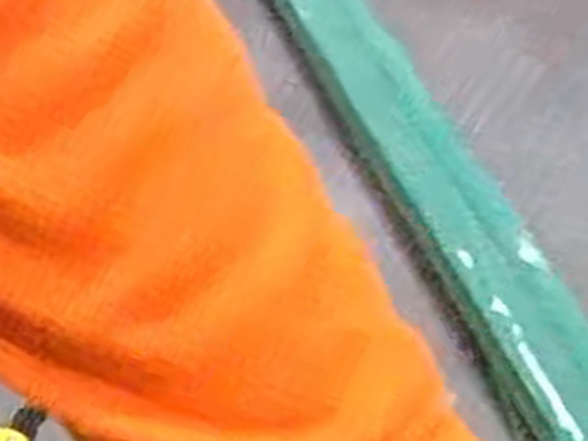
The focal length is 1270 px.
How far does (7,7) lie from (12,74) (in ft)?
0.04

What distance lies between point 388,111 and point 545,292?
0.13 metres

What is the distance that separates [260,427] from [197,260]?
0.03 m

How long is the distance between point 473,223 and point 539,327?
0.05 meters

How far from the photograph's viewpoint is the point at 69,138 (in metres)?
0.22

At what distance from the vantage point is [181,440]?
23.8 centimetres

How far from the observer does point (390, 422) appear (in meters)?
0.24

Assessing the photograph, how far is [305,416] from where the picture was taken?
238 millimetres

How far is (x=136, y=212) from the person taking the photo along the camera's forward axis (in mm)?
229

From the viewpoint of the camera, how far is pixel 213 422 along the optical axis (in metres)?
0.24

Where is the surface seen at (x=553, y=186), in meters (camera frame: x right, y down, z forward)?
(0.124, -0.016, 0.634)

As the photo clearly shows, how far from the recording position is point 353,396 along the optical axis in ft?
0.79

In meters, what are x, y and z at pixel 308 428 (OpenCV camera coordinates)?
(0.003, 0.039, 0.237)

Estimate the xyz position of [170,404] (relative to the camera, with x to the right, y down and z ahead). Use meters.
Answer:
(-0.023, 0.035, 0.237)

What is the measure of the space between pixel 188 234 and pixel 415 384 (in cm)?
5.2

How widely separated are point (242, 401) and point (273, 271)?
0.03m

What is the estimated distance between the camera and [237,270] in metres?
0.24

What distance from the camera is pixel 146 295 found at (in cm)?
23.1
